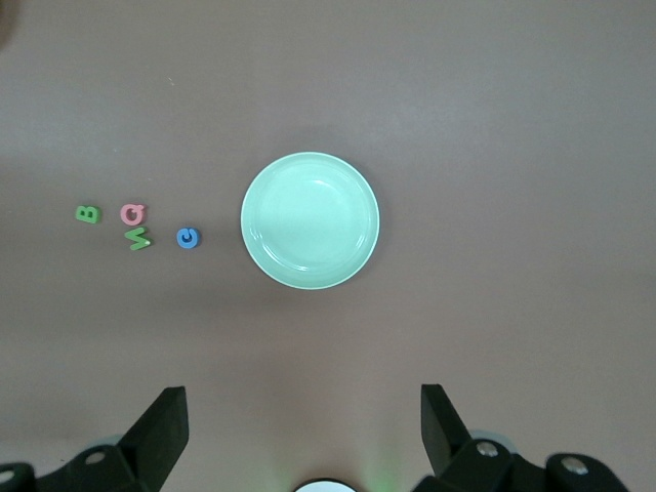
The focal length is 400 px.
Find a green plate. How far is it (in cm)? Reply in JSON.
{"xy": [311, 219], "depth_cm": 58.7}
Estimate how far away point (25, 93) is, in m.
0.564
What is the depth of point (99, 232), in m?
0.602
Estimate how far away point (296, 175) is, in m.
0.574
